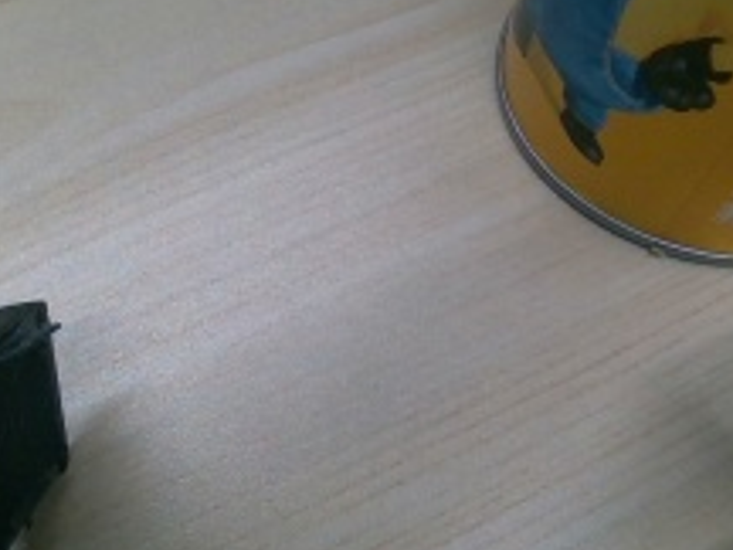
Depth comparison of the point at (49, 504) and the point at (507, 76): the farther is the point at (507, 76).
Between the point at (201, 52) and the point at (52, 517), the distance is 85 millimetres.
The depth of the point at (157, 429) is 103 millimetres.
